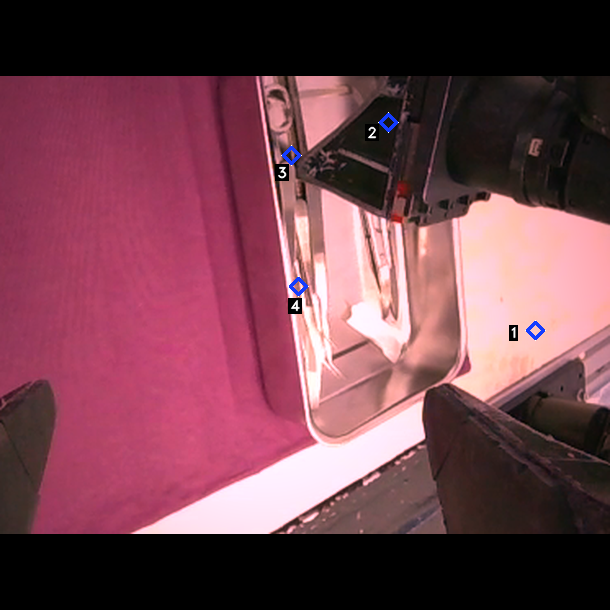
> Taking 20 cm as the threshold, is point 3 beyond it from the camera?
Yes.
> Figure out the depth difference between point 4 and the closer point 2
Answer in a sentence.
Point 4 sits 6.9 cm further back.
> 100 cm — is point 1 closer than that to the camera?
Yes.
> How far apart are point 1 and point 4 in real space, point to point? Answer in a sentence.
They're about 32.3 cm apart.
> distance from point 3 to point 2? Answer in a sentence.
It comes to 7.6 cm.
